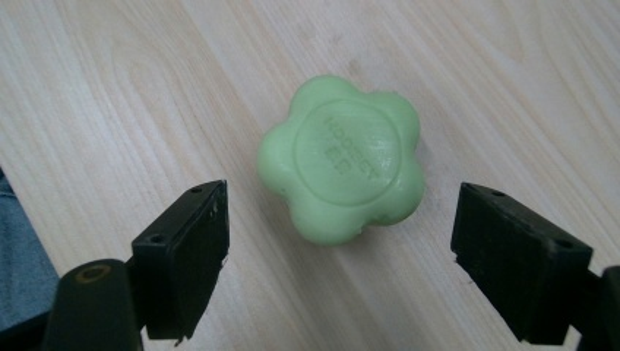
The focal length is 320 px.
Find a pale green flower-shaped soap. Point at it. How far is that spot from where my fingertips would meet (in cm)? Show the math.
Where the fingertips would meet: pixel (334, 193), depth: about 11.2 cm
Pale green flower-shaped soap: pixel (338, 164), depth: about 11.2 cm
Ahead = object depth - fingertip depth = 11.2 - 11.2 = 0.0 cm
Right of the fingertips: about 0.1 cm
Down from the fingertips: about -1.0 cm
Straight-line distance = sqrt(ahead^2 + right^2 + down^2) = sqrt(0.0^2 + 0.1^2 + (-1.0)^2) = 1.0 cm
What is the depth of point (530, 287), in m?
0.07
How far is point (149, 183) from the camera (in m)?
0.14
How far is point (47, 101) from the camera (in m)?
0.14
